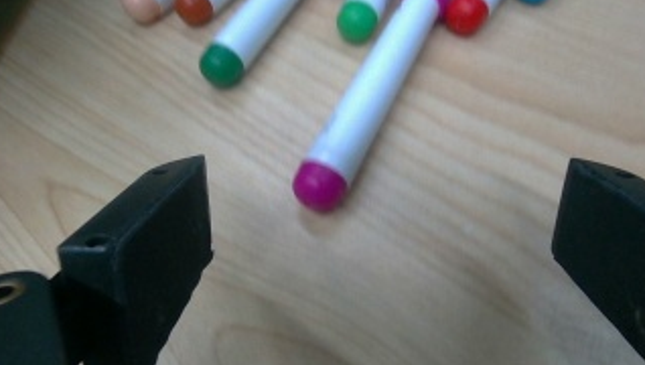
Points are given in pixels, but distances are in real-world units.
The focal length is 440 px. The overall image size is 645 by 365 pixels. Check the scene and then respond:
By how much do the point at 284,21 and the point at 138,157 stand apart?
0.078 meters

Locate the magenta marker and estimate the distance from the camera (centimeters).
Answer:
(386,71), 14.0 centimeters

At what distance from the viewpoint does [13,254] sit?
0.438ft

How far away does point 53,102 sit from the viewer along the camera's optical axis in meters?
0.164

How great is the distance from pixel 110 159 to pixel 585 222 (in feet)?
0.453

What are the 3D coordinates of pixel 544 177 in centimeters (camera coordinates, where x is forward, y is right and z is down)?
(13.1, 6.7, -0.2)

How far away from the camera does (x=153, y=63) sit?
0.558 feet

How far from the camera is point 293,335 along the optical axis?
0.115 metres

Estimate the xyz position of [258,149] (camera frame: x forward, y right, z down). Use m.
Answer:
(0.145, -0.021, -0.011)

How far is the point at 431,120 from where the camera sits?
14.5 cm

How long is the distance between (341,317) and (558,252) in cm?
5.5

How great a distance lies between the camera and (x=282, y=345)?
0.114 metres

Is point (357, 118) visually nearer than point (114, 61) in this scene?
Yes

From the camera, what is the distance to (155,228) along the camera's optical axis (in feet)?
0.230

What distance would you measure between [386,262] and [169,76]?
0.350 ft

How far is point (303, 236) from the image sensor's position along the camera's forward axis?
0.421 feet

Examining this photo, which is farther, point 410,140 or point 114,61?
point 114,61

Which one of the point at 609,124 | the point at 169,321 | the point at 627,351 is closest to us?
the point at 169,321
